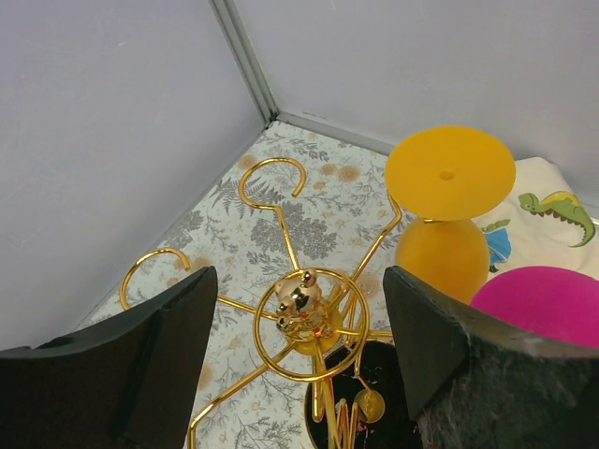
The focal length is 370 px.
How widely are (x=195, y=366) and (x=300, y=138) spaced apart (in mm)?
656

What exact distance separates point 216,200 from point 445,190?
544mm

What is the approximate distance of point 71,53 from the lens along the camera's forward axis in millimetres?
503

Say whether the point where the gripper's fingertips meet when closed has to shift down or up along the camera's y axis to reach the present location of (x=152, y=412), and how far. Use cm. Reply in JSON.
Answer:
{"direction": "down", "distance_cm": 2.4}

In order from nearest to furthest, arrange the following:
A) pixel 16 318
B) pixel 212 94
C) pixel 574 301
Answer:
pixel 574 301, pixel 16 318, pixel 212 94

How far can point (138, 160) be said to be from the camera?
2.102 ft

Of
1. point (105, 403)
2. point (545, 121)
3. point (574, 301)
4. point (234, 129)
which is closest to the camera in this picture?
point (105, 403)

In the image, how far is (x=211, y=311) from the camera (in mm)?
137

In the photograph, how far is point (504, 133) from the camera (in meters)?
0.51

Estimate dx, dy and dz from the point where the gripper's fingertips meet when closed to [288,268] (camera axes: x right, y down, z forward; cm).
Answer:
(-2.1, 4.4, 42.2)

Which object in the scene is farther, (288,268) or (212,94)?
(212,94)

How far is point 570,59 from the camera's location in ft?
1.26

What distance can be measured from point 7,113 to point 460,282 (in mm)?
580

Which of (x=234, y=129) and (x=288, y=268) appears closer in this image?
(x=288, y=268)

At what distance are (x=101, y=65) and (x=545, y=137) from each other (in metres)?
0.63

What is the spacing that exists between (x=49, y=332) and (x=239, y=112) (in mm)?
546

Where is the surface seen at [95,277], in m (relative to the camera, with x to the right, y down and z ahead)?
(-0.378, 0.089, 0.665)

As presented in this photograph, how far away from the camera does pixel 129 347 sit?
2.96 inches

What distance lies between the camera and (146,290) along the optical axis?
62.3cm

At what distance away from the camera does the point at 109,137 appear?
587mm

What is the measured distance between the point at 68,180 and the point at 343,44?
1.561ft

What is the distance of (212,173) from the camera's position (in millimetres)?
780

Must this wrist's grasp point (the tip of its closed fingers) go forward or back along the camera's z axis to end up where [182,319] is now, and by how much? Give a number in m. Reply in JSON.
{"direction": "back", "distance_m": 0.044}

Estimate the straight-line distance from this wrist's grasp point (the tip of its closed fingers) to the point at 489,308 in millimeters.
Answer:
92

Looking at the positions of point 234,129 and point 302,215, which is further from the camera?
point 234,129

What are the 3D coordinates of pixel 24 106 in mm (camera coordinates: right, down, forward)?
(-374, -165, 487)

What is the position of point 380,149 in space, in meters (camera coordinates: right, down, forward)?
(0.141, -0.145, 0.666)
